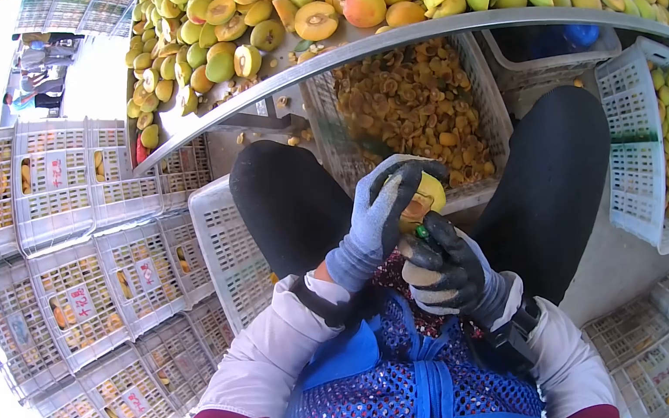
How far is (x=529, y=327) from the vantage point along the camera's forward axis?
223 mm

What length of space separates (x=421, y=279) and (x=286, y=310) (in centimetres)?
15.1

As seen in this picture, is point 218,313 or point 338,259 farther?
point 218,313

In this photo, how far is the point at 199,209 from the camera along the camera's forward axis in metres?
0.728

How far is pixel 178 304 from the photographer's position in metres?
0.798

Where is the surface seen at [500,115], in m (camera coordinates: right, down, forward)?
(0.285, -0.165, 0.377)

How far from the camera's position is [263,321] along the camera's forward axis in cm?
28.5

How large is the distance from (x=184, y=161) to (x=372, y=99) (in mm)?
732

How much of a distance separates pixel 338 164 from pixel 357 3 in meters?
0.330

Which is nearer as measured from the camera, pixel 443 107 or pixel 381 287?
pixel 381 287

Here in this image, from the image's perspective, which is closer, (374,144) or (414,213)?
(414,213)

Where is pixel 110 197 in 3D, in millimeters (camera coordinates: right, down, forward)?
(-691, -40, 604)

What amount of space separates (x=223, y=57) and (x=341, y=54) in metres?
0.226

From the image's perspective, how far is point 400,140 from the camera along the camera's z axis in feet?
2.144

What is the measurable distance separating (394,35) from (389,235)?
240mm

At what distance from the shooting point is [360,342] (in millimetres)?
261

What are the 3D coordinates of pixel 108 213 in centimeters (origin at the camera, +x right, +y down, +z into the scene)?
(-68.4, 0.9, 59.0)

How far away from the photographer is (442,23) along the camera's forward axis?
0.802 ft

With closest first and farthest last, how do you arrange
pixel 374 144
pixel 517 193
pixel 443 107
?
pixel 517 193, pixel 443 107, pixel 374 144

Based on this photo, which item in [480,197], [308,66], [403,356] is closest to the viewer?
[403,356]

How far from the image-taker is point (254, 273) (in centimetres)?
87.2

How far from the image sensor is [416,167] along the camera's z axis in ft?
0.747

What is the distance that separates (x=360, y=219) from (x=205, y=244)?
63.0cm
